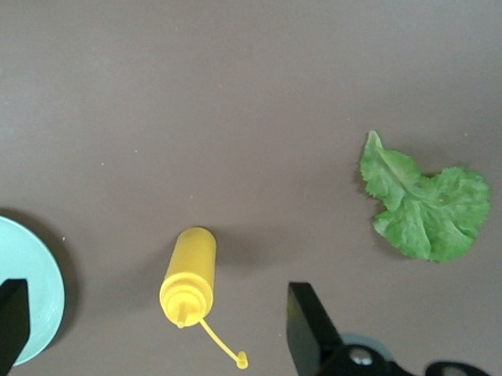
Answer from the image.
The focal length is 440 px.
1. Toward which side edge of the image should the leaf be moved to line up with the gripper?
Left.
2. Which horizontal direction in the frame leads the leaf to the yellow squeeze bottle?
Left.
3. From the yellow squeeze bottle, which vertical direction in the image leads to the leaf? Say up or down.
Up.
